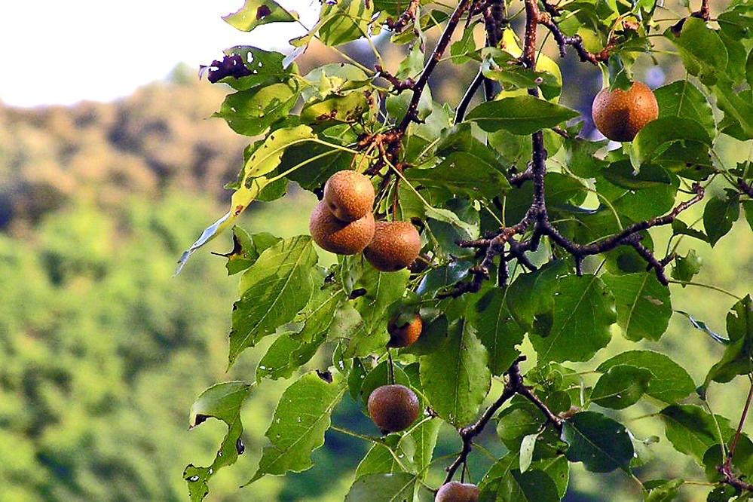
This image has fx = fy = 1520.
[request] Please check if the brown pear near (624, 111)'s width goes beyond 4 in. True or false?
[reply] False
[request] Give me the width of the leaf with holes near (231, 443), please. (in inches)
[reply] 1.5
[request] Say the depth of the green leaf near (251, 182). (in inches)
[reply] 35.0
[request] will need to grip the sunlit leaf near (299, 424), how wide is it
(in inches)
[reply] 1.6
[request] How long would the sunlit leaf near (299, 424) be if I held it up to a ruler? (in inches)
[reply] 3.8
